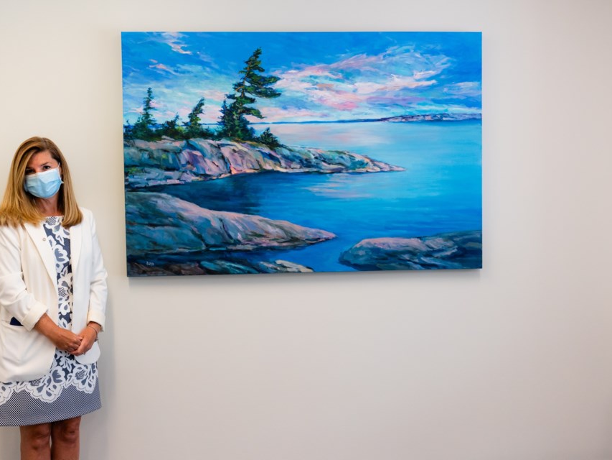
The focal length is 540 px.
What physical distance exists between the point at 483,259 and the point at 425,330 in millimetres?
380

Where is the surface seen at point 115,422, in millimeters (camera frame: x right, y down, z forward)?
(-758, 762, 2116)

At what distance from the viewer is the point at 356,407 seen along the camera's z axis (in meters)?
2.20

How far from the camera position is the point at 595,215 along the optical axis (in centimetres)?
227

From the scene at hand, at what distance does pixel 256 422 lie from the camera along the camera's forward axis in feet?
7.10

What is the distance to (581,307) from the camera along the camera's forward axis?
2.28 m

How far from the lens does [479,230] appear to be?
7.14 ft

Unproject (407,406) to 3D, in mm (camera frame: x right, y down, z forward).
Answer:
(418, 724, 2217)

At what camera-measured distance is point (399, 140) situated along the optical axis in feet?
7.04

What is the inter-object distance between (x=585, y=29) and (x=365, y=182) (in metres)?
1.11

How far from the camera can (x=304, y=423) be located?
7.15ft

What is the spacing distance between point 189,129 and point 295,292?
2.53 ft

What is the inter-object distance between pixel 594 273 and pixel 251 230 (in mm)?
1443

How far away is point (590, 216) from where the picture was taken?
7.43 feet

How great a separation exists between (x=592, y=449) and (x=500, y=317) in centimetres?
69

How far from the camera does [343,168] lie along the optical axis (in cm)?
213

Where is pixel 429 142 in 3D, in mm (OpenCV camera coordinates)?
(492, -348, 2153)

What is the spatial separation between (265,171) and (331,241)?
1.25 ft
